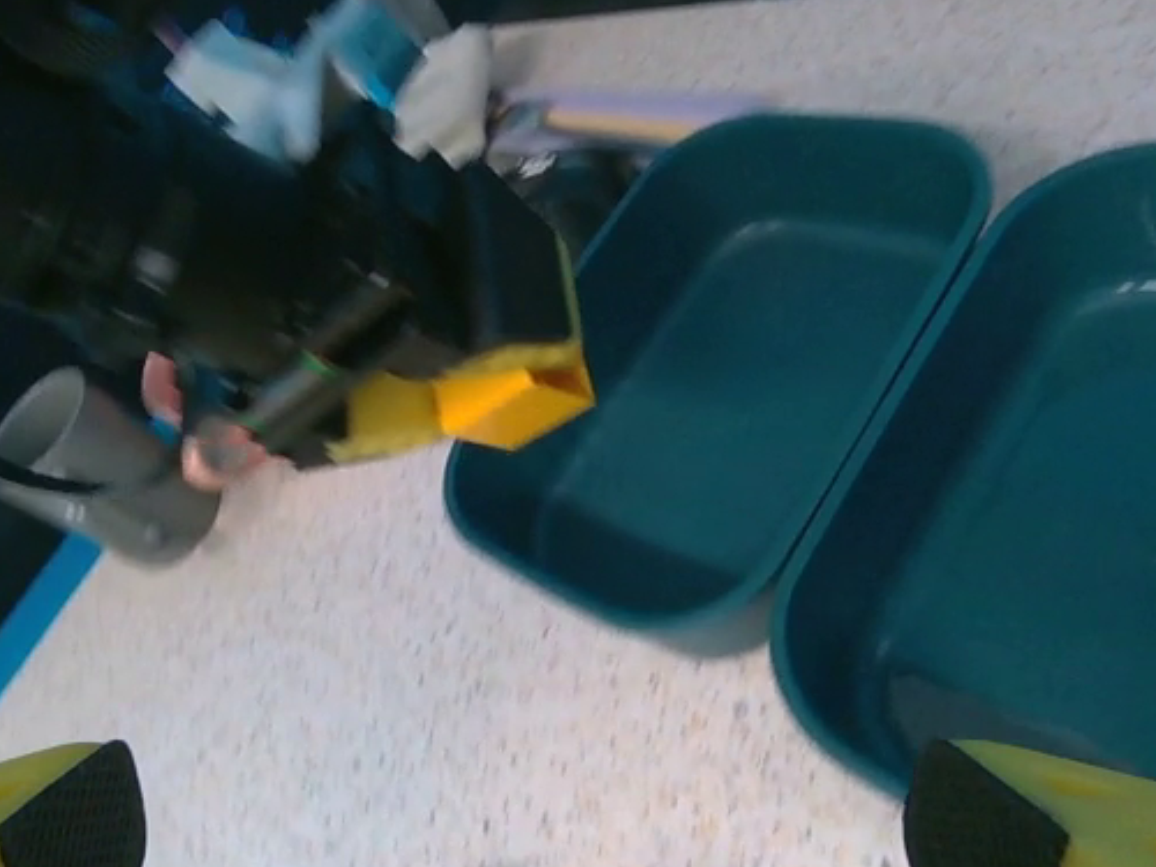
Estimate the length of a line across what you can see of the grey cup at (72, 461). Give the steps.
Real size ≈ 13.1 cm
Edges: (12, 412), (183, 553)
Size in the image = √((183 − 12)² + (553 − 412)²) = 222 px
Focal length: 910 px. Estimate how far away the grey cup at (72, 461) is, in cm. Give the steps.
Depth = focal length × real size ÷ size in the image = 910 × 13.1 ÷ 222 = 53.7 cm
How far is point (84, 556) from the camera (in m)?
0.642
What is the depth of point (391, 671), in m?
0.441
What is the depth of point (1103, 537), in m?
0.311
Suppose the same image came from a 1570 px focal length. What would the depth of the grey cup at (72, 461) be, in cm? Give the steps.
Depth = focal length × real size ÷ size in the image = 1570 × 13.1 ÷ 222 = 92.6 cm
